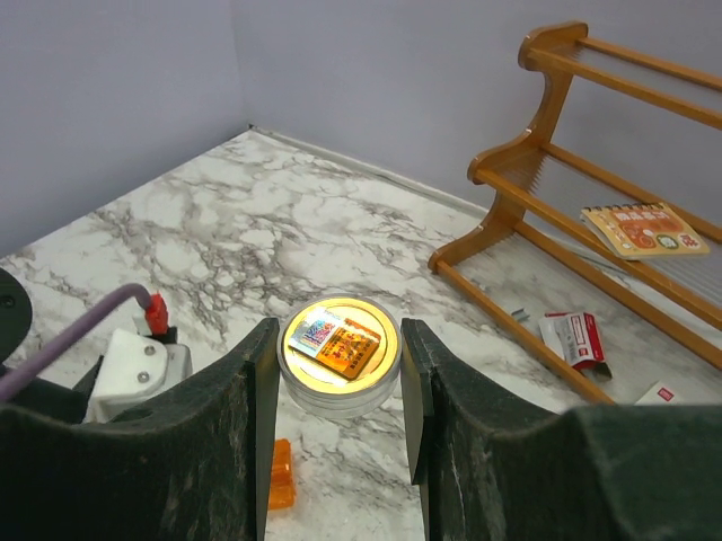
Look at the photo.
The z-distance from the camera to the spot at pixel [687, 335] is 54.6 cm.
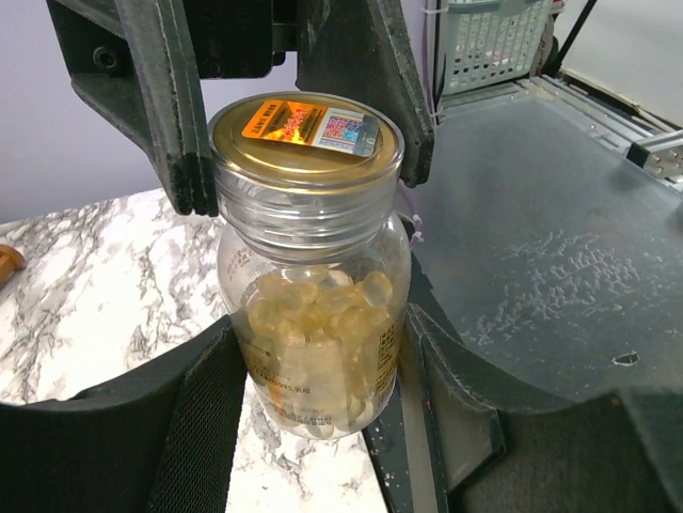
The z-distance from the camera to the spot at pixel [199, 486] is 9.0 cm.
